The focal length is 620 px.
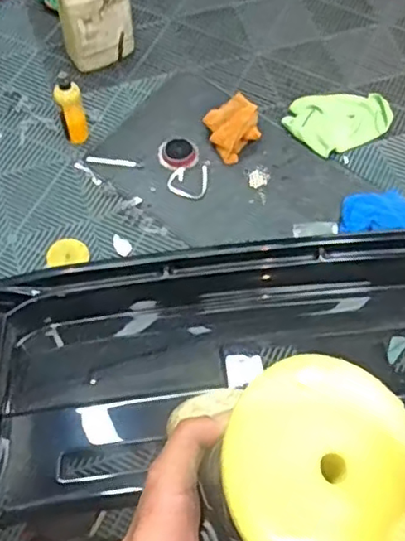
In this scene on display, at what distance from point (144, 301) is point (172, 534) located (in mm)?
672

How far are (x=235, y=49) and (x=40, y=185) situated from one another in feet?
2.29

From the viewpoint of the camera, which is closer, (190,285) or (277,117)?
(190,285)

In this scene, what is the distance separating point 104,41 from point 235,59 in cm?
37.2

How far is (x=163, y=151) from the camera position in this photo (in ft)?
5.25

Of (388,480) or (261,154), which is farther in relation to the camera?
(261,154)

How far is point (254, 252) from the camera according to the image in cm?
98.5

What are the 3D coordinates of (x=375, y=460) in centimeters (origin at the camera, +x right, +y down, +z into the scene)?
(7.7, 8.5, 26.9)

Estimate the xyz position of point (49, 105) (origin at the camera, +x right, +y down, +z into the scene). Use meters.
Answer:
(-0.415, -0.443, 1.711)

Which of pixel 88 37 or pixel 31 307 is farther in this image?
pixel 88 37

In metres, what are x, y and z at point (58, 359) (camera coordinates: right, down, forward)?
(-0.226, 0.140, 0.958)

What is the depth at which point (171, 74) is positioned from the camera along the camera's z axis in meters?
1.76

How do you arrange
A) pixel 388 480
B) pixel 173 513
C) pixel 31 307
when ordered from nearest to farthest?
pixel 388 480, pixel 173 513, pixel 31 307

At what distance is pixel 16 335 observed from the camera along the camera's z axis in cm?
94.1

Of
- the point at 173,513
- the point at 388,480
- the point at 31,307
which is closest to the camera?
the point at 388,480

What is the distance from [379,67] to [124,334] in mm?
1190

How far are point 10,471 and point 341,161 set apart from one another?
1.16 metres

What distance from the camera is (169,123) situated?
1.62 m

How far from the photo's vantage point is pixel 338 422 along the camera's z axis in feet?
0.88

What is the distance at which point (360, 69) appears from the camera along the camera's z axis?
1.75 metres

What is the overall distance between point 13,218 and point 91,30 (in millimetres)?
524

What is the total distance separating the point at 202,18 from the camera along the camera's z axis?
1897mm

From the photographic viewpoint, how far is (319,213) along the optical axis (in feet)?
5.12
